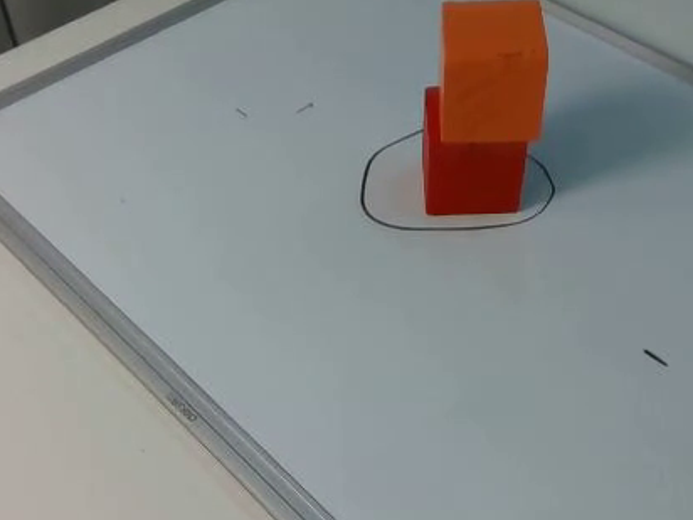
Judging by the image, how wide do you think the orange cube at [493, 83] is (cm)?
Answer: 5 cm.
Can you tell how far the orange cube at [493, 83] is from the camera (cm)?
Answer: 50 cm.
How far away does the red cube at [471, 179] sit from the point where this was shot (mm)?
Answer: 547 mm.
